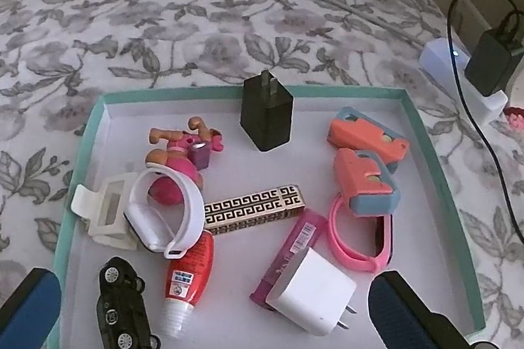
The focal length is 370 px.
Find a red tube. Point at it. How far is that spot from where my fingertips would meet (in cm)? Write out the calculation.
Where the fingertips would meet: pixel (214, 265), depth ≈ 12.9 cm
Red tube: pixel (186, 281), depth ≈ 23.0 cm
Ahead = object depth − fingertip depth = 23.0 − 12.9 = 10.1 cm
Right of the fingertips ≈ -1.7 cm
Down from the fingertips ≈ 3.9 cm
Distance = √(ahead² + right² + down²) = √(10.1² + (-1.7)² + 3.9²) = 11.0 cm
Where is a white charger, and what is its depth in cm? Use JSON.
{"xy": [313, 294], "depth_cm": 20.7}
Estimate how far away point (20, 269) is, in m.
0.259
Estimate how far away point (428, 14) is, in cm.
45.9
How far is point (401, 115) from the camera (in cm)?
32.4
